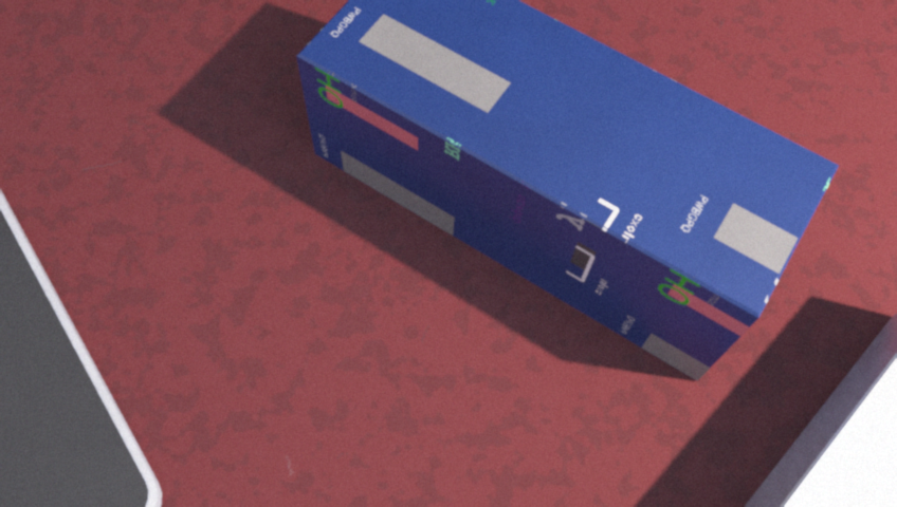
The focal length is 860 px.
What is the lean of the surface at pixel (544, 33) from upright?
90 degrees

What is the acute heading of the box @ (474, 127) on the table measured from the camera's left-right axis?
33 degrees

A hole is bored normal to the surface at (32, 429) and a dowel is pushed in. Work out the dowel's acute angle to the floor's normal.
0 degrees

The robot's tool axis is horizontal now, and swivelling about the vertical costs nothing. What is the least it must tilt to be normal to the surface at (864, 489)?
90 degrees

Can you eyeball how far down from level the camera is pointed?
64 degrees

